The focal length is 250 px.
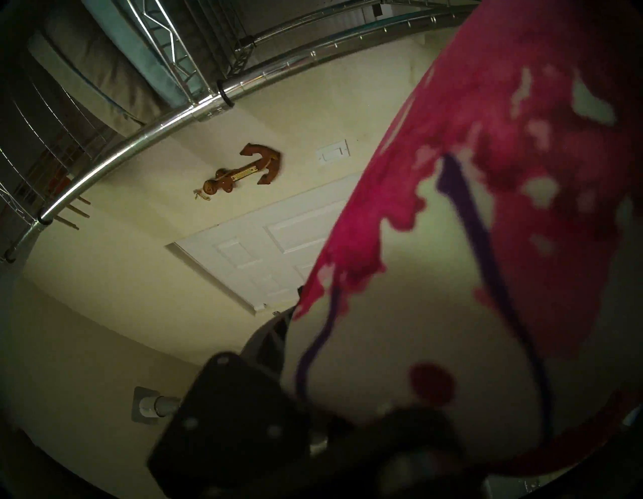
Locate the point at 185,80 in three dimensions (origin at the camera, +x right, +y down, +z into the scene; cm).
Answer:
(-13.5, -16.9, 21.7)

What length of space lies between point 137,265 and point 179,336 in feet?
3.046

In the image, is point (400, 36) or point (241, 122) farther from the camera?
point (241, 122)

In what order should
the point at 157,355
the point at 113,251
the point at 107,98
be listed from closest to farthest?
the point at 107,98 → the point at 113,251 → the point at 157,355

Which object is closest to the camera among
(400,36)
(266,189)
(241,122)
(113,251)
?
(400,36)

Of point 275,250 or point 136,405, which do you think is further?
point 136,405

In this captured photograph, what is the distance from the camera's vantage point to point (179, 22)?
0.232 m

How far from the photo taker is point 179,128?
0.256m

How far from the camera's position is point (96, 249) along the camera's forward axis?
102.7cm

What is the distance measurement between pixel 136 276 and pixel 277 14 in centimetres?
134.4

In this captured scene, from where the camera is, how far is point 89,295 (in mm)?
1286

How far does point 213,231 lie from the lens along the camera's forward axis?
3.569 ft

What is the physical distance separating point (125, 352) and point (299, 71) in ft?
7.694

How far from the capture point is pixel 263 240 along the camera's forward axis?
1.190 meters

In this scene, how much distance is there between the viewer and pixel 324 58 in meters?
0.224

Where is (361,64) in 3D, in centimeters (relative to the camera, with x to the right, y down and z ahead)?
(11.8, -52.3, 64.2)

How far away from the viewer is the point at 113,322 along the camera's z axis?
5.095ft

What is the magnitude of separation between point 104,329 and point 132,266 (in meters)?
0.956

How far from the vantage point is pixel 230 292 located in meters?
1.485

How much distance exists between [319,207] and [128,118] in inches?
32.89

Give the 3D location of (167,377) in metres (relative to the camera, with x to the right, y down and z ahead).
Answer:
(-1.380, 1.166, 1.992)

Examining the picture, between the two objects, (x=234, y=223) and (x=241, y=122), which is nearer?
(x=241, y=122)

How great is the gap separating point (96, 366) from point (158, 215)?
4.709 feet
